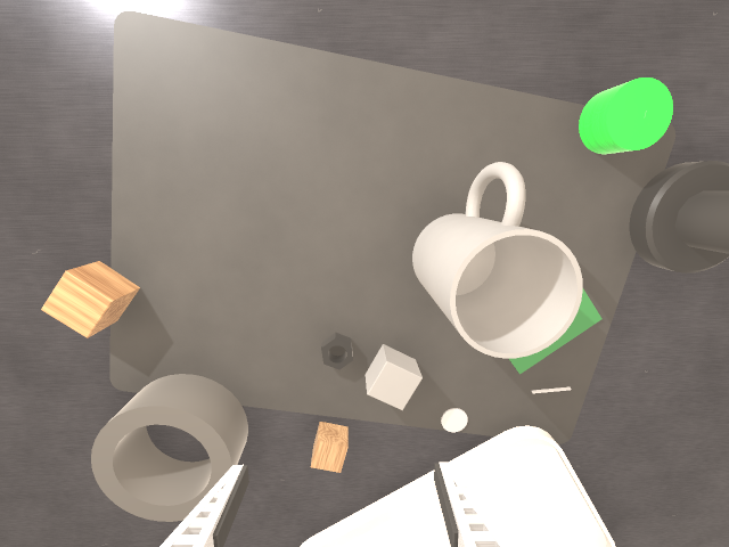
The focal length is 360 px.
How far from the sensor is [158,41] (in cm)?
25.6

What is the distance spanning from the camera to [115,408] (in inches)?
12.68

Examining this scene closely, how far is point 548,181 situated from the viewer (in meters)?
0.292

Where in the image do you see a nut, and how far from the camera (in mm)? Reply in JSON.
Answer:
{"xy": [333, 358], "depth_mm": 312}

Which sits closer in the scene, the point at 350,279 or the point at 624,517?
the point at 350,279

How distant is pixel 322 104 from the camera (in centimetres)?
27.0

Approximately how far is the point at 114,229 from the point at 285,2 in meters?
0.216

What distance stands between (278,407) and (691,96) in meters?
0.431

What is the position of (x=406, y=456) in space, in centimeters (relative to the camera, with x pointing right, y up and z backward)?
(4.1, -17.8, -34.8)

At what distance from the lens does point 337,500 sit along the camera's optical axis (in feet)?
1.170

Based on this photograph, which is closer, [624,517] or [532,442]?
[532,442]

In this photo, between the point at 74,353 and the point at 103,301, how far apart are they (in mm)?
91

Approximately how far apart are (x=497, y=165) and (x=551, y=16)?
14.4cm

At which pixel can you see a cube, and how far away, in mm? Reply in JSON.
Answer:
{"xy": [392, 377], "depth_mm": 289}

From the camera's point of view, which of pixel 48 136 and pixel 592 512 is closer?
pixel 48 136

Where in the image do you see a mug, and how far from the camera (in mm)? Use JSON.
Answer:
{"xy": [504, 277], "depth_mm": 279}

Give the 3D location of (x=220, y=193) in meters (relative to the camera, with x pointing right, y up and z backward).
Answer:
(-0.114, 0.064, -0.282)

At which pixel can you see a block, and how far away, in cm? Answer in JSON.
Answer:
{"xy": [329, 447], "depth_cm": 31.0}

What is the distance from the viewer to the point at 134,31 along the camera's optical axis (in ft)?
0.832

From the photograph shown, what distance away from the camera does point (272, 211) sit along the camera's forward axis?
0.287m

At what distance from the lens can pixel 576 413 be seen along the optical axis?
34.5 cm

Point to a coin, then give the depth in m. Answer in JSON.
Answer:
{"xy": [453, 419], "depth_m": 0.338}
